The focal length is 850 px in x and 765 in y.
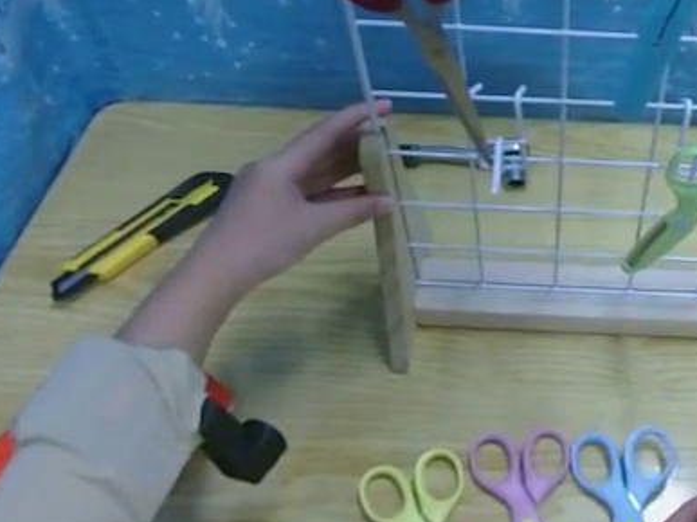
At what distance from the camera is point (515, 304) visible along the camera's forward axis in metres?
0.577

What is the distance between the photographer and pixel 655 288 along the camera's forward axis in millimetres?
557

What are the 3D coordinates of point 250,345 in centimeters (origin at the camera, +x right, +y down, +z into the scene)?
(-6.4, 6.3, 62.5)

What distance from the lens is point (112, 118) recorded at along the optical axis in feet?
2.547

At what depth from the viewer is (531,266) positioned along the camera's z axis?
1.875 ft

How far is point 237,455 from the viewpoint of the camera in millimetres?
451

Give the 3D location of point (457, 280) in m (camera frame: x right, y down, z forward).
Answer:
(0.074, 0.015, 0.590)

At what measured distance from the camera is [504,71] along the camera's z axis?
68.8 centimetres

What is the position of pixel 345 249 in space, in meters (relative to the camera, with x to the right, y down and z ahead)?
(-0.001, -0.010, 0.654)

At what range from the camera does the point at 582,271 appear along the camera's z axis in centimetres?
56.6

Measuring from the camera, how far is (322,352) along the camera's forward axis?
61.1cm

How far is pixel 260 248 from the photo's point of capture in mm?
455
